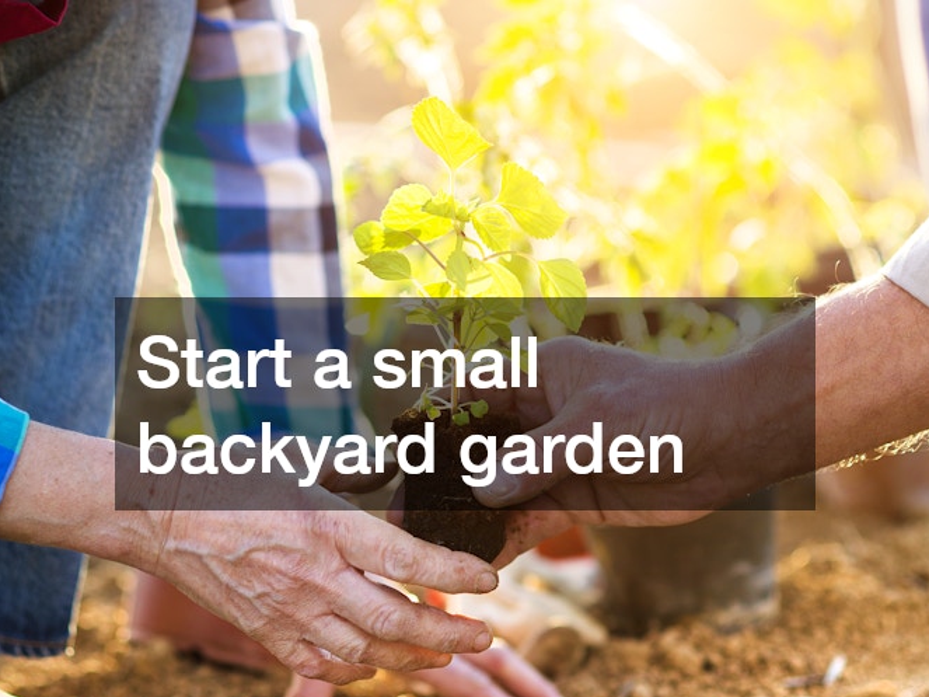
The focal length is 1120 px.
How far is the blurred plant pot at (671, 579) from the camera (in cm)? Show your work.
Edges: (601, 586), (775, 564)
Real size: about 32.3 cm
Size in the image = sqrt((775 - 601)^2 + (586 - 564)^2) = 175 px
Depth = focal length * real size / size in the image = 1120 * 32.3 / 175 = 206.7 cm
